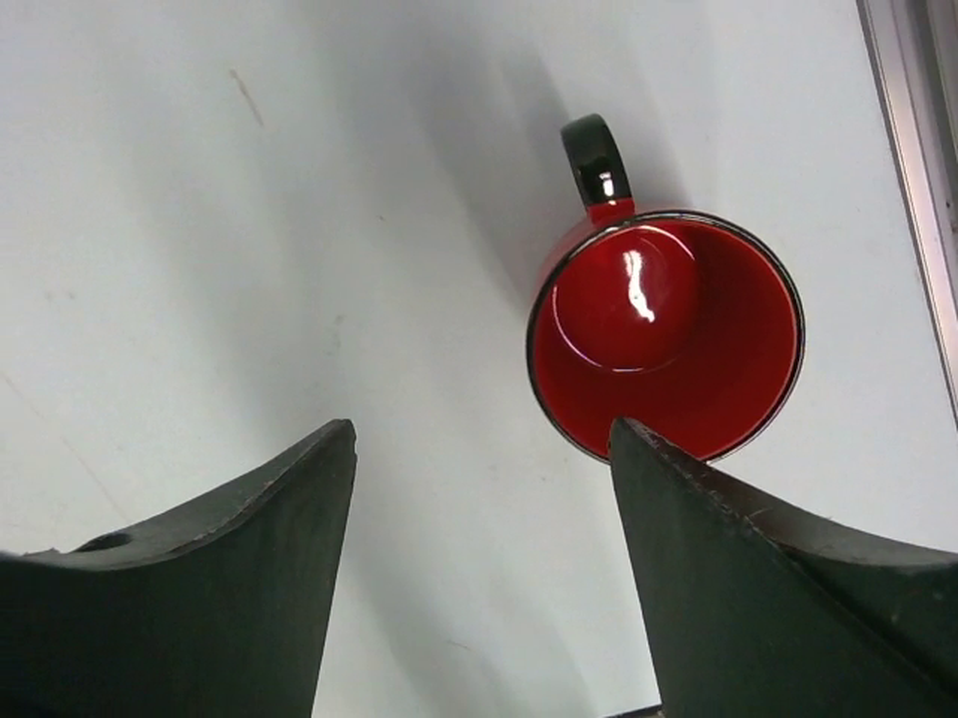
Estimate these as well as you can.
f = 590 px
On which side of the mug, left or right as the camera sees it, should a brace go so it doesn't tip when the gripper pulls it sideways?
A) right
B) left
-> B)
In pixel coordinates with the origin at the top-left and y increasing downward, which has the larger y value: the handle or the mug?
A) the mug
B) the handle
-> A)
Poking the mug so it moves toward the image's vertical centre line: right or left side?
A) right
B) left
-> A)
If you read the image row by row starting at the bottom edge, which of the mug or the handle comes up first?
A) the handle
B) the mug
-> B)
